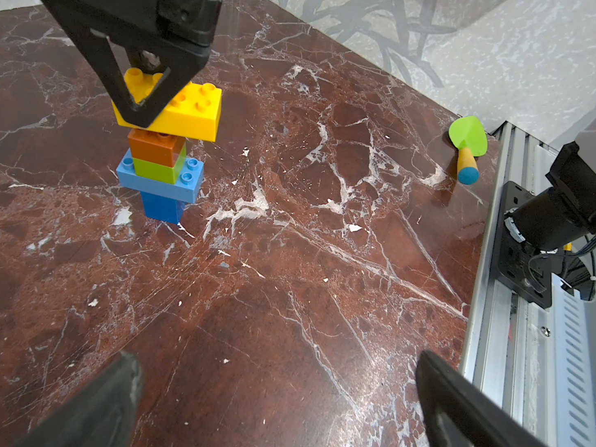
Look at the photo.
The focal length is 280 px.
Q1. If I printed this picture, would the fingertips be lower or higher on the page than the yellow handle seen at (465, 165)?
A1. In the picture, the fingertips appear lower than the yellow handle seen at (465, 165).

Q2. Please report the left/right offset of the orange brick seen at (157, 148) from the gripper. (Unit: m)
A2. Best guess: 0.088 meters to the left.

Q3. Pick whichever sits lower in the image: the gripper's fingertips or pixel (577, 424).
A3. In the image, pixel (577, 424) appears lower than the gripper's fingertips.

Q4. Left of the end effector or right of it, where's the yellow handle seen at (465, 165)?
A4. That's right.

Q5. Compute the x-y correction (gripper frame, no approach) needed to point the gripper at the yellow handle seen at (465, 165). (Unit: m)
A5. You'd move 0.270 meters to the right and 0.037 meters down.

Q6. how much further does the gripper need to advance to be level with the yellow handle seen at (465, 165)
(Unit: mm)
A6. Something like 318 millimeters.

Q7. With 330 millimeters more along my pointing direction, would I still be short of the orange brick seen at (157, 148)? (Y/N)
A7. N.

